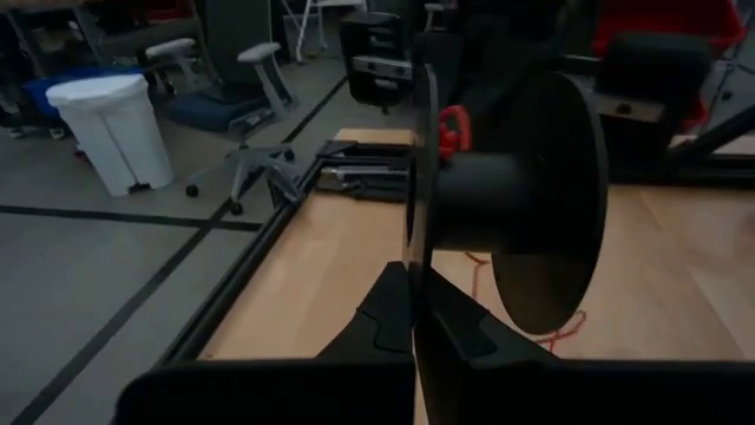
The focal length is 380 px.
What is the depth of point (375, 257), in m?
0.456
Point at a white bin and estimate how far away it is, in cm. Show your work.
Location: (103, 105)
Opposite edges: (93, 78), (126, 192)
Span in pixels = √((126 − 93)² + (192 − 78)²) = 119 px
Physical span ≈ 63.2 cm
Distance = focal length × physical span ÷ span in pixels = 380 × 63.2 ÷ 119 = 201.8 cm
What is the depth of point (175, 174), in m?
2.371
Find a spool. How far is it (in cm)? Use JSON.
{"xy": [507, 201], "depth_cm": 11.0}
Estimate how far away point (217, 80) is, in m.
2.176
